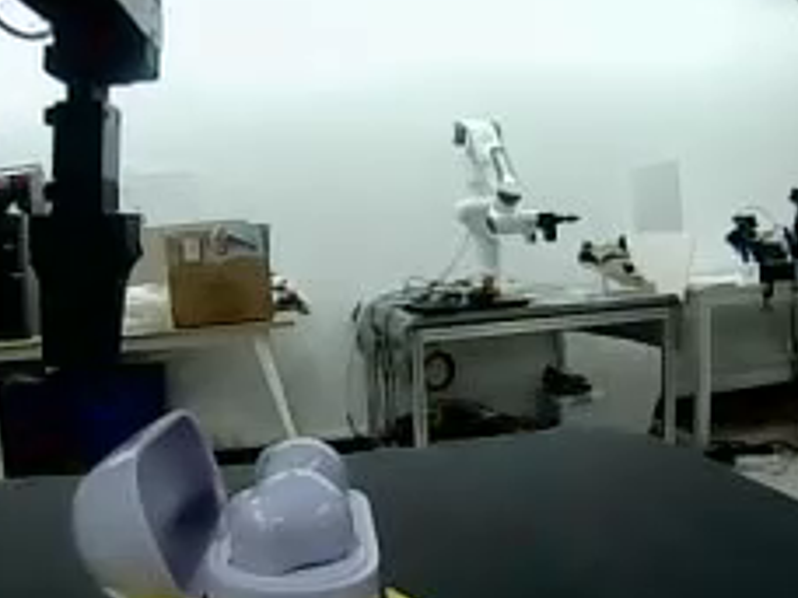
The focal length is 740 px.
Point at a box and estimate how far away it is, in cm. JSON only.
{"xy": [211, 260], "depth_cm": 246.4}
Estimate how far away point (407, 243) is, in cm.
311.5
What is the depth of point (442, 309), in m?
2.315
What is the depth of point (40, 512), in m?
0.586
